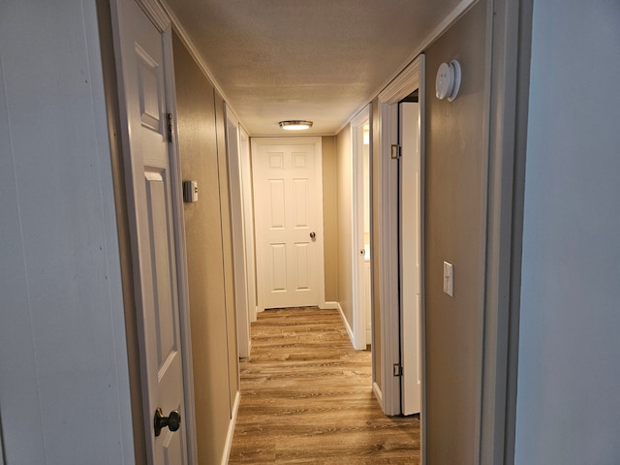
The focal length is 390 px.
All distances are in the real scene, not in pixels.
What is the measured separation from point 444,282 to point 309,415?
1643 millimetres

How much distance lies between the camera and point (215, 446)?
200 centimetres

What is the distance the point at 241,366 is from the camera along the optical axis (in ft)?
11.4

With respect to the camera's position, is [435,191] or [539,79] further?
[435,191]

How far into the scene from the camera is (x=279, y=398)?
2.93 m

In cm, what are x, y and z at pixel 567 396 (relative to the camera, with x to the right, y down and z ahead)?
(66, 42, 100)

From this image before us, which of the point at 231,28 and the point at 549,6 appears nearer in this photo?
the point at 549,6

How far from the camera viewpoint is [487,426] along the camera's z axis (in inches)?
46.5

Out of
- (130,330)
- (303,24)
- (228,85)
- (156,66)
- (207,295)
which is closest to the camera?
(130,330)

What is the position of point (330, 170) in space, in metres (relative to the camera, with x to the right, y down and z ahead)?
(0.26, -0.75, 4.80)

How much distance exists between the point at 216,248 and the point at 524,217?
1609 mm

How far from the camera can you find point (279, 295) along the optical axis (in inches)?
197

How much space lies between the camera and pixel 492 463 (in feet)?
3.79

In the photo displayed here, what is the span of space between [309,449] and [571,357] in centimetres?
182

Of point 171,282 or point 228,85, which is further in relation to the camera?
point 228,85

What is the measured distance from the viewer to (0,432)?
0.84 m

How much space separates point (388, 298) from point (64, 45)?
7.24 feet

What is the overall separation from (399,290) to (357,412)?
0.92 meters

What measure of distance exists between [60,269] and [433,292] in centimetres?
142

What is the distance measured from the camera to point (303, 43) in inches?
63.6

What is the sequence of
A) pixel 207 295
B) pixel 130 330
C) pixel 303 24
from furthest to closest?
pixel 207 295 → pixel 303 24 → pixel 130 330

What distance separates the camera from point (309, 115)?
11.1ft

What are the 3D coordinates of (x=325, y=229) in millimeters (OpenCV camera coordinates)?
(188, -42, 4902)
